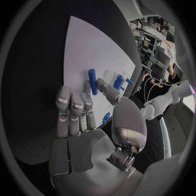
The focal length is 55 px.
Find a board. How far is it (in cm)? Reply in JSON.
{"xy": [86, 45], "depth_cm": 7.9}
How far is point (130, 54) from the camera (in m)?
0.185
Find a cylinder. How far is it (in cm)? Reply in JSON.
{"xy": [93, 81], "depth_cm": 11.3}
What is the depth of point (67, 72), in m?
0.085
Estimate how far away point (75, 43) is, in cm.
6.7
